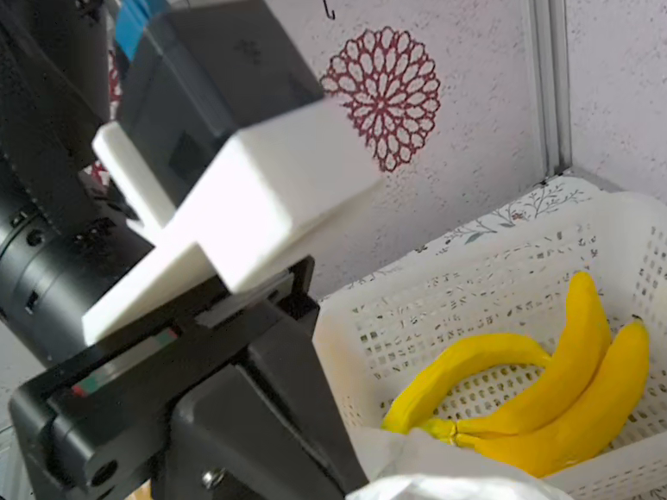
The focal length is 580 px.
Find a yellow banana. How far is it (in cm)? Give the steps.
Position in the image: (483, 352)
Edge pixels: (391, 405), (532, 340)
Apparent size = sqrt((532 - 391)^2 + (405 - 340)^2) = 155 px
Physical size ≈ 14.8 cm
Depth = focal length * physical size / apparent size = 580 * 14.8 / 155 = 55.4 cm
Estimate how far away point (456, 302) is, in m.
0.582
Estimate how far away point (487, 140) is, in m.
0.828
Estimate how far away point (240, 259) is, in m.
0.117
